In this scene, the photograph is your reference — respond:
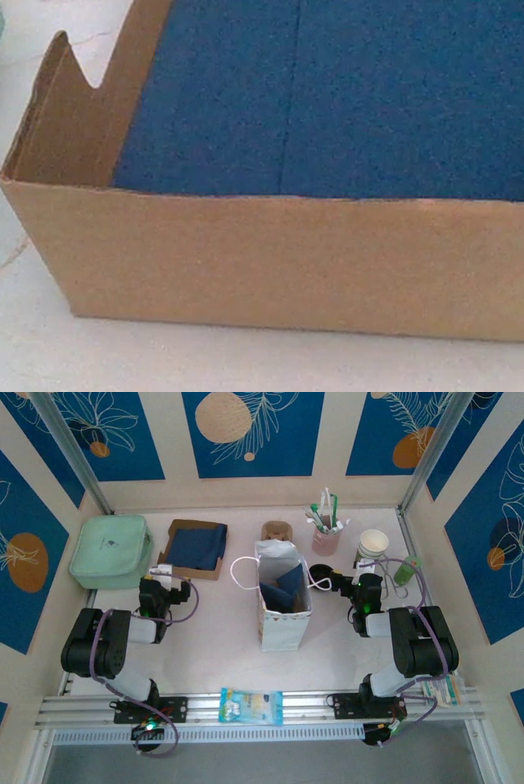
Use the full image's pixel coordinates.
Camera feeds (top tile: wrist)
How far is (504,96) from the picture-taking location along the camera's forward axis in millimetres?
214

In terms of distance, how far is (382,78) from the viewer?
0.225 m

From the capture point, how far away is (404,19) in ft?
0.797

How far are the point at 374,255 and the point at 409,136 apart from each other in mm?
78

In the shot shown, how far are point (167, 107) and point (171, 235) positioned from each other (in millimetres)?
98

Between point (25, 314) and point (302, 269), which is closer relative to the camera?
point (302, 269)

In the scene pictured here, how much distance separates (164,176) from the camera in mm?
212

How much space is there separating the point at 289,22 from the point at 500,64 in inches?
3.11

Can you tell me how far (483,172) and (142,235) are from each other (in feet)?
0.348

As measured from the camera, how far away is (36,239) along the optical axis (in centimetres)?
15.4

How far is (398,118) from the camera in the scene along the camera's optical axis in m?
0.213

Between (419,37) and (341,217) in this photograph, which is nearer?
(341,217)

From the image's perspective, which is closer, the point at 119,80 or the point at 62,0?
the point at 119,80

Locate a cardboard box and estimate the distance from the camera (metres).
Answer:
[369, 255], 0.141 metres

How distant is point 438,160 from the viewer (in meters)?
0.201

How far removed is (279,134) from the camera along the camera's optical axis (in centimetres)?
21.7

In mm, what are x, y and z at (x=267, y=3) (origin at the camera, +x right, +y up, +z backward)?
(2, 77, -262)

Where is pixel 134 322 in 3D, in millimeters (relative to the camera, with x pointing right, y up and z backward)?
(-36, -35, -182)
